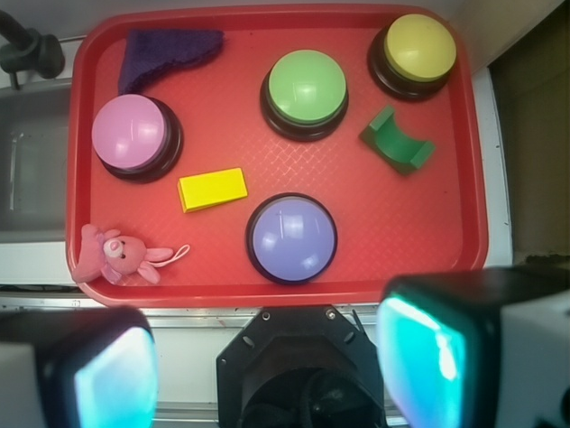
Input: Checking: how far is the point at column 53, row 113 from my camera right now?
A: 3.1 inches
B: 11.8 inches
C: 23.0 inches
D: 6.0 inches
Output: B
Input: Camera-to-point at column 438, row 20 range?
A: 12.6 inches
B: 1.7 inches
C: 3.3 inches
D: 6.4 inches
Output: A
Input: How much distance separates the camera from the point at column 328, row 316?
A: 16.5 inches
B: 10.8 inches
C: 7.0 inches
Output: B
Input: I need the actual distance from the point at column 148, row 86 to the point at column 53, row 113, not the on-screen one.
A: 1.0 inches
B: 0.5 inches
C: 4.5 inches
D: 2.1 inches
Output: C
Input: What's the camera depth reading for the point at column 242, row 17?
A: 8.0 inches
B: 5.4 inches
C: 11.8 inches
Output: C
Input: Find the depth of the point at column 125, row 86.
A: 5.5 inches
B: 10.9 inches
Output: B
Input: The point at column 409, row 32 — depth?
A: 6.2 inches
B: 11.5 inches
C: 21.1 inches
Output: B
